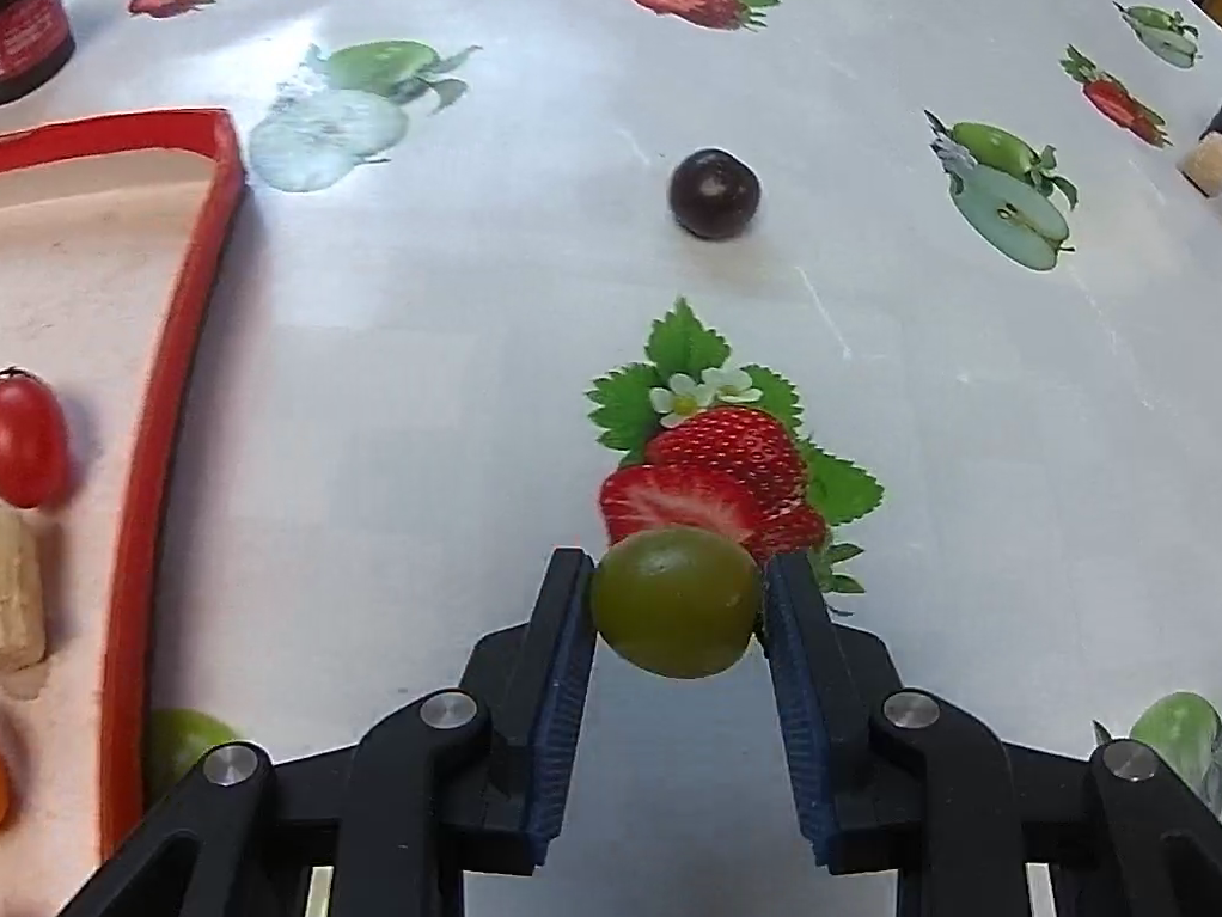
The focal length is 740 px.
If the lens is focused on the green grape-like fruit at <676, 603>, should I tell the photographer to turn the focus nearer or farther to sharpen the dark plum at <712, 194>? Farther.
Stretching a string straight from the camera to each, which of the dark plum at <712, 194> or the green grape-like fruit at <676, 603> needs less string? The green grape-like fruit.
